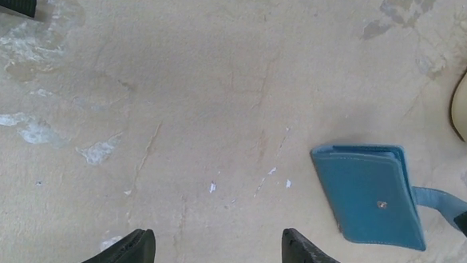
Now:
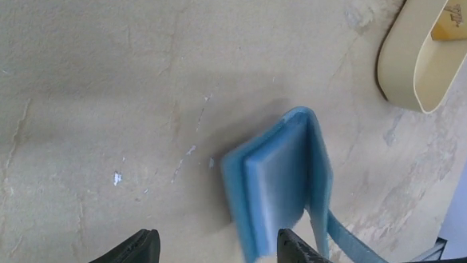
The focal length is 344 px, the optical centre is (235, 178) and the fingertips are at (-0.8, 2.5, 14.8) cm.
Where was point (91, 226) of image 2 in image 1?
[189, 223]
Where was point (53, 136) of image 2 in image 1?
[171, 150]
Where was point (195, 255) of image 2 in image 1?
out of view
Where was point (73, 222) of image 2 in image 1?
[176, 218]
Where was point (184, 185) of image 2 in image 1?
[264, 200]
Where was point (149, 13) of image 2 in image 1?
[248, 62]
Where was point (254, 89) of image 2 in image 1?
[328, 124]
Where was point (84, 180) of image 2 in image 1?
[188, 185]
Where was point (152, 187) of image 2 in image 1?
[238, 198]
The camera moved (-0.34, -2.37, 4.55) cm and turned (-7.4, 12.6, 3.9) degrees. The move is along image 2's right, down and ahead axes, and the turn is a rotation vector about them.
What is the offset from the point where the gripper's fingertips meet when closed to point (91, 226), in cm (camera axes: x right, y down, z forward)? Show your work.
Match in image 1: (189, 223)
Lens distortion: small
Corrected for the turn = (189, 223) rotated by (7.4, -12.6, -3.9) degrees = (111, 185)
Disparity in y = 185 - 226 = -41 px
Pixels from centre = 185 - 178 = 7 px
Depth = (focal length * move down - pixels from centre * move ahead) / disparity = (344 * (-2.37) - 7 * 4.55) / (-41) = (-815.28 - 31.85) / (-41) = -847.13 / (-41) = 20.7 cm
Right of the camera = (x - centre x) * depth / focal length = (91 - 235) * 20.7 / 344 = -8.7 cm
Down from the camera = (y - centre y) * depth / focal length = (226 - 178) * 20.7 / 344 = 2.9 cm
Offset = (right, down, depth) - fingertips = (-8.7, 2.9, 20.7) - (-0.8, 2.5, 14.8) = (-7.9, 0.4, 5.9) cm
Between the fingers? no
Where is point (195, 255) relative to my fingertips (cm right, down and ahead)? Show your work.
Match in image 1: out of view, so can't triangulate
Depth ~ 27.5 cm
Right of the camera = (x - centre x) * depth / focal length = (195 - 235) * 27.5 / 344 = -3.2 cm
Down from the camera = (y - centre y) * depth / focal length = (255 - 178) * 27.5 / 344 = 6.2 cm
Offset = (right, down, depth) - fingertips = (-3.2, 6.2, 27.5) - (-0.8, 2.5, 14.8) = (-2.4, 3.7, 12.7) cm
Between the fingers? no
